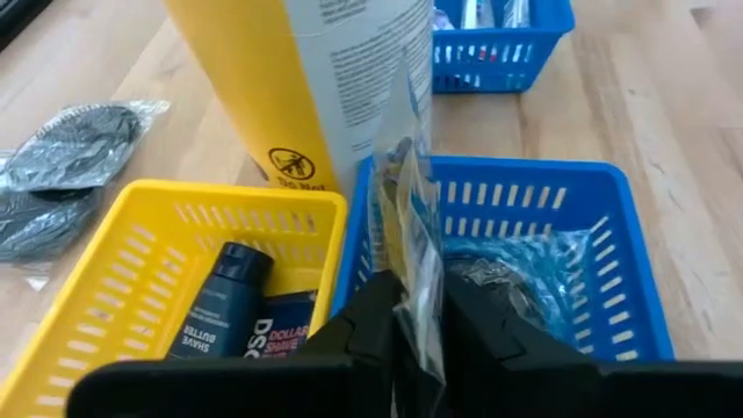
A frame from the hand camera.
[request] how much up/down does the arm need to go, in the tool frame, to face the dark bottle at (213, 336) straight on
I need it in cm. A rough figure will do. Digits only. Count down as positive.
[reply] 6
[request] Camera view: the yellow bin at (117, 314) left or right of the gripper?
[reply] left
[request] I'm teleoperating. How do I nudge the gripper in its own frame to get to the blue basket at (496, 191) in cm? A rough figure will do. Digits only. Count right and down and forward as positive.
[reply] [5, 0, 7]
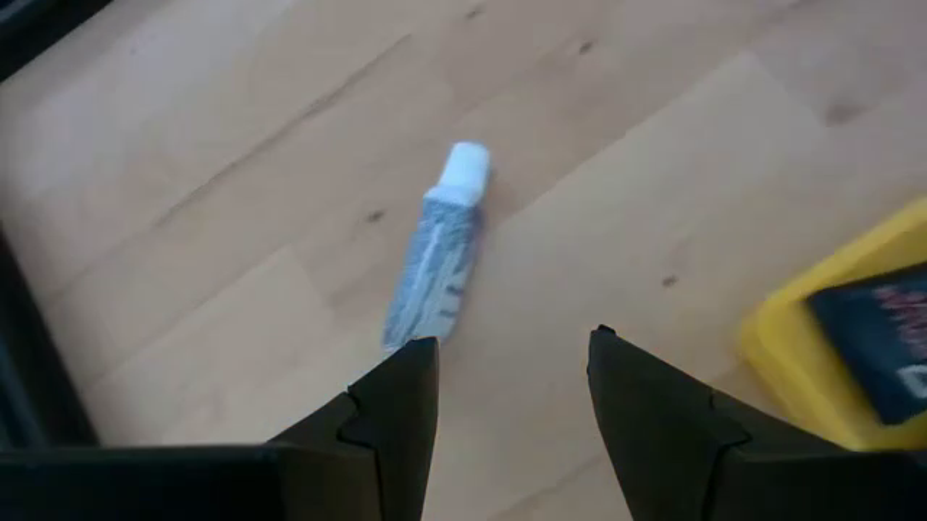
[request] how much up/down does the arm need to go, in the tool frame, to face the yellow basket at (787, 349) straight on
I need it in cm. A rough figure will do. Digits only. Positive means down.
[reply] 3
[request] Camera view: the yellow basket left or right of the gripper?
[reply] right
[request] I'm teleoperating. How do I nudge the gripper in its own frame to get to the toothpaste tube in cm? A rough figure will do. Digits only. Use signs: + is right and down and forward.
[reply] [-2, 0, 6]
